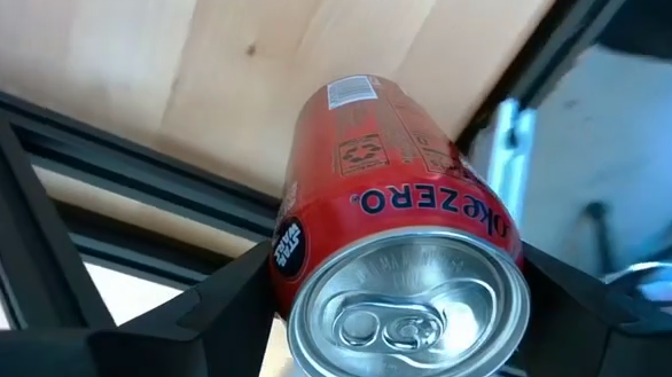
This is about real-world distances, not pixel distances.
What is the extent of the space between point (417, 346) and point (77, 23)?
19.2 cm

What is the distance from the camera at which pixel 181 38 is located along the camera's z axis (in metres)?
0.171

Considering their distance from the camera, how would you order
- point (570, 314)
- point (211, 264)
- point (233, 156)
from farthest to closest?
point (211, 264) → point (233, 156) → point (570, 314)

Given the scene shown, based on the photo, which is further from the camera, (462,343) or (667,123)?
(667,123)

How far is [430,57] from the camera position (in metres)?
0.181

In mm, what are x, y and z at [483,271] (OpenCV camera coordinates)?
(30, 17, 74)

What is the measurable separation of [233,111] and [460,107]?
0.119 metres

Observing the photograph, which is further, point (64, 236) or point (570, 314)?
point (64, 236)

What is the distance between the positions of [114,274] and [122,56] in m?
0.140

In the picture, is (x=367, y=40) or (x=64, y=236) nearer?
(x=64, y=236)

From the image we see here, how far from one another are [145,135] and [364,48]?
0.122m

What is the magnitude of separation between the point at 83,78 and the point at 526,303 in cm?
20.7

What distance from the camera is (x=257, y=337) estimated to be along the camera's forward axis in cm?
8.0

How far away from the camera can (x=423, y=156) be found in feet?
0.280

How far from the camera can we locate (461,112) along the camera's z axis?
19.7cm

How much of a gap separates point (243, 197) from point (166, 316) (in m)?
0.146

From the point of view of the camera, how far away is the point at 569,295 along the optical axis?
0.222ft

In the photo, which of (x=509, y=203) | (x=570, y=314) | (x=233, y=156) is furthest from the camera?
(x=233, y=156)

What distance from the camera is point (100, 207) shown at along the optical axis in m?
0.209

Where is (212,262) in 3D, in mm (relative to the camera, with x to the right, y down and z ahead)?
(-75, 45, 227)

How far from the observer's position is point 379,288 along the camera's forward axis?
0.077m

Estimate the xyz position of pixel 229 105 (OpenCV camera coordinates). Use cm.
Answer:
(-5.4, -4.2, 19.0)

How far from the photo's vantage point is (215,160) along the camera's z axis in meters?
0.205
